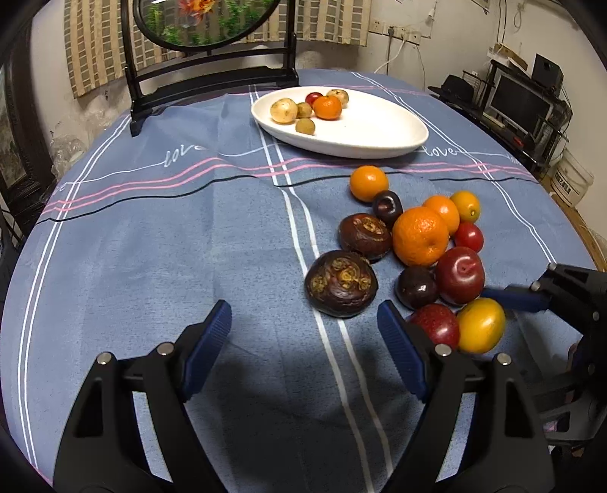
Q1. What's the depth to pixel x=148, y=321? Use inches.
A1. 5.0 inches

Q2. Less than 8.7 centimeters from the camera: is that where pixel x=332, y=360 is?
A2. no

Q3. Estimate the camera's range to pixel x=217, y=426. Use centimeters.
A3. 9.2 centimeters

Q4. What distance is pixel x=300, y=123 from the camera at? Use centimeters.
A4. 25.8 centimeters

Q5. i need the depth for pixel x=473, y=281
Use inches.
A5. 4.9 inches

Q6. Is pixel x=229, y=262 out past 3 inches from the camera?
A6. yes

